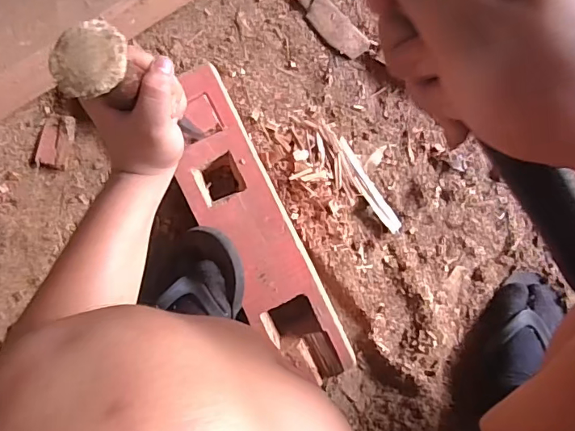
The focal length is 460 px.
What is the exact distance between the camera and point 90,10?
49.0 centimetres

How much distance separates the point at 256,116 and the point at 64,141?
0.232 m

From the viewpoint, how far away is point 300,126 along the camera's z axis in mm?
598

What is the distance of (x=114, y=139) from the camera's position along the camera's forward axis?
35.7 cm

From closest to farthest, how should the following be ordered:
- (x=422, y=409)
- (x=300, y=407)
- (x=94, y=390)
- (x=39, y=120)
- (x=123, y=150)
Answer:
(x=94, y=390) → (x=300, y=407) → (x=123, y=150) → (x=39, y=120) → (x=422, y=409)

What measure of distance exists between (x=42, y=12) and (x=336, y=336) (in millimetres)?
491

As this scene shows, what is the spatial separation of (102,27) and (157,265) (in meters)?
0.351

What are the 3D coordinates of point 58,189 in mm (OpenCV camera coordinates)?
(-276, -32, 560)

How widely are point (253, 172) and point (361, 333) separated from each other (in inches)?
10.38

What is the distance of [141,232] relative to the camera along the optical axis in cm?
37.7

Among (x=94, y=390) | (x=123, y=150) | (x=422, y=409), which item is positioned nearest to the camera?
(x=94, y=390)

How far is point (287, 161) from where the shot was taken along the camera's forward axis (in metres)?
0.587

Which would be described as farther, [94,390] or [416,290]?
[416,290]

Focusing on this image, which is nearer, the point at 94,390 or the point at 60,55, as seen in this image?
the point at 94,390

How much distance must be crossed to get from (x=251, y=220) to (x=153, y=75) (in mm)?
262

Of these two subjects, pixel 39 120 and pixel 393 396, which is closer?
pixel 39 120

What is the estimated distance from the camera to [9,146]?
21.65 inches

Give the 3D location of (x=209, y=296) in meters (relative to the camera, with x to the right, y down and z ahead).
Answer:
(-0.089, 0.092, 0.530)

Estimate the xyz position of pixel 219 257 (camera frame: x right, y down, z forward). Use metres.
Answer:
(-0.081, 0.049, 0.553)

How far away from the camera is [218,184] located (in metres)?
0.587

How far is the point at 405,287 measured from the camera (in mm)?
623

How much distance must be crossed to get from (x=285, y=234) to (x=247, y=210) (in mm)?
54

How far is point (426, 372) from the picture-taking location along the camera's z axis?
2.062 ft
